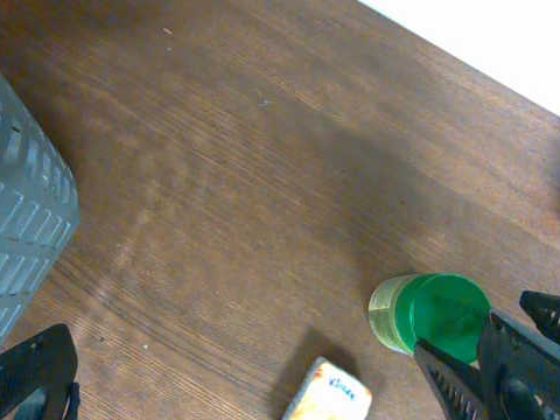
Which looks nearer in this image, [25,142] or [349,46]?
[25,142]

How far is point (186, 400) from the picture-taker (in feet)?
1.035

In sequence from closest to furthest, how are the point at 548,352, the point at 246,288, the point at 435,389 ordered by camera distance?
the point at 548,352 < the point at 435,389 < the point at 246,288

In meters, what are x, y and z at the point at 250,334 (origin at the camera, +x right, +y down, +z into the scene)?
(-0.027, 0.110, 0.335)

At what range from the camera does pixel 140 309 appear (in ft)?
1.070

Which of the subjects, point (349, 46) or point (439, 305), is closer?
point (439, 305)

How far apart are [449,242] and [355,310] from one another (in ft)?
0.398

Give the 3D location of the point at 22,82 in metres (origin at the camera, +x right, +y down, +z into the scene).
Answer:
(-0.249, -0.124, 0.356)

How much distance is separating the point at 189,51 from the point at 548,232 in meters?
0.420

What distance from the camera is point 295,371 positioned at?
0.334 metres

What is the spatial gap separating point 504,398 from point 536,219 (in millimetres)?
393

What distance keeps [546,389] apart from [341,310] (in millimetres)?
291

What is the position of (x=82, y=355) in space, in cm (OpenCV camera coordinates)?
(-16.7, 12.2, 31.1)

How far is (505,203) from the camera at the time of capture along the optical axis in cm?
40.3

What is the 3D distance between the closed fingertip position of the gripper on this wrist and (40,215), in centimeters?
21.6

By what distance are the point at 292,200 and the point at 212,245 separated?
0.287 feet

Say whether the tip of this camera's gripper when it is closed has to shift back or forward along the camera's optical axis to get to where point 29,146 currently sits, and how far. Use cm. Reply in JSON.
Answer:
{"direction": "forward", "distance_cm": 10.8}

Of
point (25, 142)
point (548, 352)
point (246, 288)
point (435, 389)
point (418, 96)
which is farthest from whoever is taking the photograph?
point (418, 96)

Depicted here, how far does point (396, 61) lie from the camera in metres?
0.423

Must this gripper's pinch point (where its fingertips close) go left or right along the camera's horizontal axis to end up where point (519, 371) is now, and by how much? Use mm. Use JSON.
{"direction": "right", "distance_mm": 51}

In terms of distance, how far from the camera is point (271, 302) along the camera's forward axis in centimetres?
34.4

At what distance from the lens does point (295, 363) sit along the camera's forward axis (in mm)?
335

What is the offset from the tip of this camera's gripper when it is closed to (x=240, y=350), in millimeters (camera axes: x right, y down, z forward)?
(-30, 90, 236)

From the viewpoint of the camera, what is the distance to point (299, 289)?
0.351 metres

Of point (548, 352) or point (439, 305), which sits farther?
point (439, 305)

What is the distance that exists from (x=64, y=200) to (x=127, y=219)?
0.068 m

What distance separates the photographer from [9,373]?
7.0 cm
